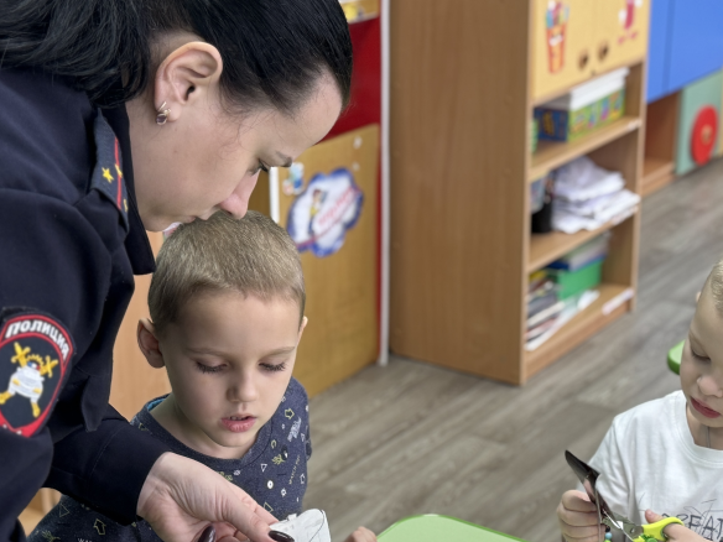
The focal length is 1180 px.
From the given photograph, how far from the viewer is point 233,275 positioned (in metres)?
1.37

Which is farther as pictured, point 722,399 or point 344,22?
point 722,399

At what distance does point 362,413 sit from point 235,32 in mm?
2299

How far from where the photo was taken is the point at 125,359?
2373mm

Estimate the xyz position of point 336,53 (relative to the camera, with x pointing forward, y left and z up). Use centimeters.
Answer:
(98, 2, 18)

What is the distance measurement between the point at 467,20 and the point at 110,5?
2282 mm

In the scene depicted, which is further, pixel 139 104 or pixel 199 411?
pixel 199 411

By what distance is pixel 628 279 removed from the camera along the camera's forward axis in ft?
12.3

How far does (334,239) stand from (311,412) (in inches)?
18.1

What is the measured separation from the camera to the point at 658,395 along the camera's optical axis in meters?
3.15

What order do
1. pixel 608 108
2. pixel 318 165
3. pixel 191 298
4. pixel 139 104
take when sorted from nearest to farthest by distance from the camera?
1. pixel 139 104
2. pixel 191 298
3. pixel 318 165
4. pixel 608 108

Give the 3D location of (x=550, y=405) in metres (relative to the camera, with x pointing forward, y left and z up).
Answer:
(3.18, -0.51, -0.36)

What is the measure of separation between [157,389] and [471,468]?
2.74ft

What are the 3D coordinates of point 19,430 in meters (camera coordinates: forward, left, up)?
(0.77, 0.22, -0.10)

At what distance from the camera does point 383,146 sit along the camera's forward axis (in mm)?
3247

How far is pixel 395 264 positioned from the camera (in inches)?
134

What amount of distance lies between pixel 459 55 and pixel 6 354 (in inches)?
97.8

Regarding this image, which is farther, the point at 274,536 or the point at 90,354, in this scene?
the point at 274,536

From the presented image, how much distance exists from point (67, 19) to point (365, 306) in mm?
2522

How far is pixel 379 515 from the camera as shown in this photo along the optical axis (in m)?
2.64

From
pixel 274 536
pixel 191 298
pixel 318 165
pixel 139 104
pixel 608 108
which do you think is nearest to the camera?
pixel 139 104

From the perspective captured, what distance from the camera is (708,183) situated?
4.92 m

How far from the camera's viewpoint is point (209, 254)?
138 cm
